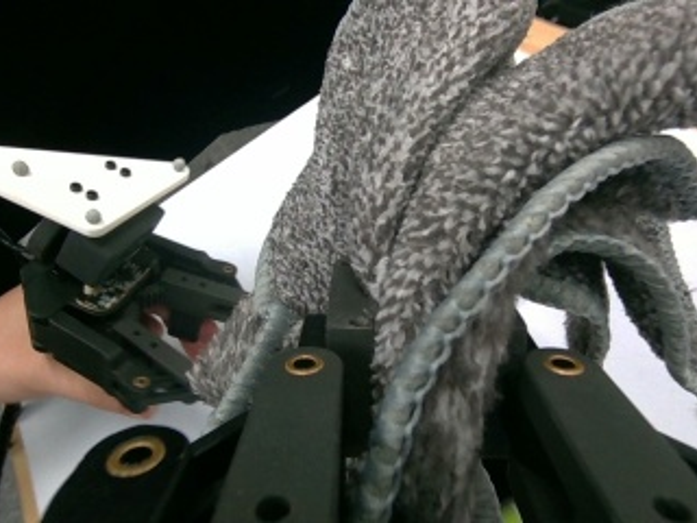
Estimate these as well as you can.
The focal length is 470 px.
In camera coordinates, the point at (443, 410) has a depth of 7cm.
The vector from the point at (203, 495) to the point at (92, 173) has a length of 18cm.
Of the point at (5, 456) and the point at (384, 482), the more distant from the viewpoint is the point at (5, 456).
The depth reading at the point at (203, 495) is 6cm.
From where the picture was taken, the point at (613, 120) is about 7cm away.
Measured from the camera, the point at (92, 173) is 21cm away.
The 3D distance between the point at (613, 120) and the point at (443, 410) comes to 5cm.
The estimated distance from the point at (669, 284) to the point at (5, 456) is 41cm.
